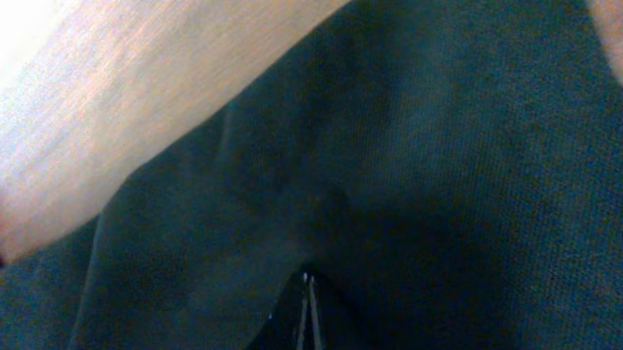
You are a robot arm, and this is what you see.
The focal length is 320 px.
Input: Looking at this photo, what's the depth of the spot at (619, 221)? A rough figure will do. Write numbers in words.
Output: sixty-five millimetres
Input: dist the spot at (506, 134) to the spot at (619, 221)? A rough figure will do. Write numbers in words.
Output: twenty-eight millimetres
Input: So how far away from us is the spot at (309, 22) in this picture? A rough figure will do. Write numbers in words.
Output: one hundred nine millimetres
Input: Estimate, in the real 3D scene, the distance from the spot at (309, 22) to the spot at (311, 299). A rough figure will do. Write numbers in words.
Output: eighty-nine millimetres
